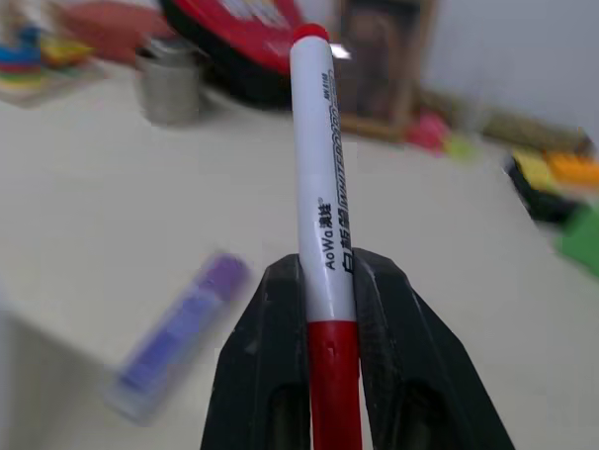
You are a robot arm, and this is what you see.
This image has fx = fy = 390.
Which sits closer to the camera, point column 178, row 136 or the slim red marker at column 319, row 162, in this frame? The closer one is the slim red marker at column 319, row 162.
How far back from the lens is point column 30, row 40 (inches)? Point column 30, row 40 sits about 17.6 inches away.
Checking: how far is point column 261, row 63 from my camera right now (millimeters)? The camera is 447 millimeters from point column 261, row 63.
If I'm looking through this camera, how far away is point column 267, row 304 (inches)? Estimated at 3.0 inches.
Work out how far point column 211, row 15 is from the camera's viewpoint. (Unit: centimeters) 41.3 centimeters from the camera.
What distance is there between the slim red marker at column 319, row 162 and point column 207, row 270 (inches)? Around 7.9 inches, point to point.
